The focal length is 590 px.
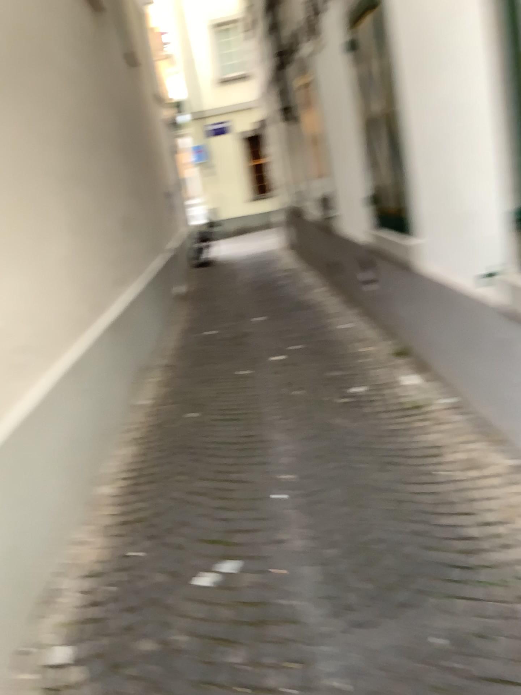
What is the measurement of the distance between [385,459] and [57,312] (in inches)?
73.3

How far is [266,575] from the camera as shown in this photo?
7.50ft

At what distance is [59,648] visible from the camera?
2.02 meters

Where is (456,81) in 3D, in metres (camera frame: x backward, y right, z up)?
(-2.61, 0.87, 1.17)

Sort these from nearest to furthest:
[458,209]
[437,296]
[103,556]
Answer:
1. [103,556]
2. [458,209]
3. [437,296]

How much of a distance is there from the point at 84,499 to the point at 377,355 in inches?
97.7

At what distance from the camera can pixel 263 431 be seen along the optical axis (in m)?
3.60

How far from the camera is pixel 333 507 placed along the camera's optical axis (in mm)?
2643

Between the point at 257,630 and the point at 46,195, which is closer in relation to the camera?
the point at 257,630

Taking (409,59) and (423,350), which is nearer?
(409,59)

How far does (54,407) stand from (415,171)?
2.53 meters

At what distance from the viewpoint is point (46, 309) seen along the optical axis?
2926mm

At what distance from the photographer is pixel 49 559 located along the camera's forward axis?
2.32 meters

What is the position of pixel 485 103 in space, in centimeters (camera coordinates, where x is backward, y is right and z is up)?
(-236, 90, 97)

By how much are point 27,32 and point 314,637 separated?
10.8ft

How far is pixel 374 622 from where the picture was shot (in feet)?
6.42

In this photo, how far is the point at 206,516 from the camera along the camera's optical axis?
276cm

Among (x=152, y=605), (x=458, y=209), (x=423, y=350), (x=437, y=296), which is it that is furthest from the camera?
(x=423, y=350)

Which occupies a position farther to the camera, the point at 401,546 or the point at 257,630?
the point at 401,546

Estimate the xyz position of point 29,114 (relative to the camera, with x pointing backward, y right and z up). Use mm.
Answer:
(-3156, -1247, 1245)

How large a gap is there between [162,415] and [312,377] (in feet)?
3.67

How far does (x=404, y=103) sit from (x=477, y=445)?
6.68 ft

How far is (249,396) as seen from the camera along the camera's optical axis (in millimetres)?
4215
